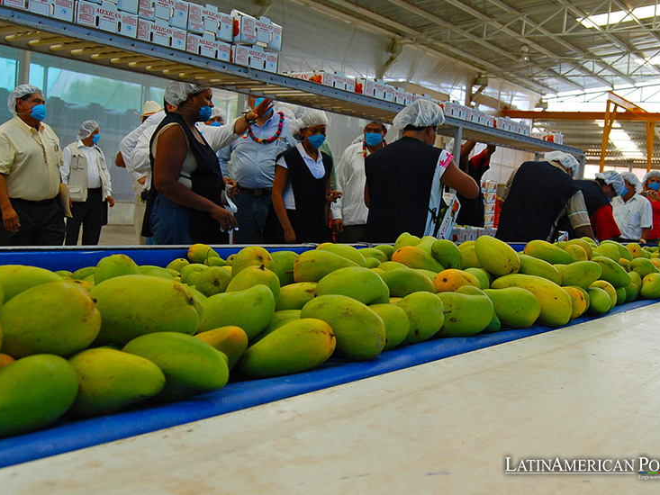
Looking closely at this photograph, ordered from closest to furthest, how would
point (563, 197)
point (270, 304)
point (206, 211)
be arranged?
1. point (270, 304)
2. point (206, 211)
3. point (563, 197)

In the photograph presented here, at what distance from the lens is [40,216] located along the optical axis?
12.5ft

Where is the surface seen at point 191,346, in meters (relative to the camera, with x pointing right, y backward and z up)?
(-0.19, -0.83, -0.14)

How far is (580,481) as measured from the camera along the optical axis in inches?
25.3

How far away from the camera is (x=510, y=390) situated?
95 centimetres

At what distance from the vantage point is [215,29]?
3301 millimetres

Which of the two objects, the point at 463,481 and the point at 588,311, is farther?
the point at 588,311

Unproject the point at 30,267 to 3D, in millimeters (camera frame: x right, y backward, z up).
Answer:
(-471, -970, -32)

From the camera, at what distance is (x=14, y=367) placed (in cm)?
71

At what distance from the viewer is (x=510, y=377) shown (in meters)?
1.02

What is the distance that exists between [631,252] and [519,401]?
202cm

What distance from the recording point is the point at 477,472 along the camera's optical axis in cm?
64

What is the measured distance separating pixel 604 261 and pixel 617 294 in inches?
4.9

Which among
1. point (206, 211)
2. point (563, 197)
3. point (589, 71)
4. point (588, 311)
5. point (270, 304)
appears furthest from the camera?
point (589, 71)

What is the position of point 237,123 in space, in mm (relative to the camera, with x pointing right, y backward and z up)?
(-554, -3614, 745)

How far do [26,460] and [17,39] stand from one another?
286cm

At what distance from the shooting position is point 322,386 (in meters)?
0.94

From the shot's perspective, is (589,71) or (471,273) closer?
(471,273)

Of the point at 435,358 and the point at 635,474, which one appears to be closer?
the point at 635,474

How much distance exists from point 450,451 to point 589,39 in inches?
667

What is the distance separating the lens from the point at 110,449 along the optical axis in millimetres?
665

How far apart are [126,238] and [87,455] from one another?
9430mm

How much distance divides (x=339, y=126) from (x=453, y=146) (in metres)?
7.28
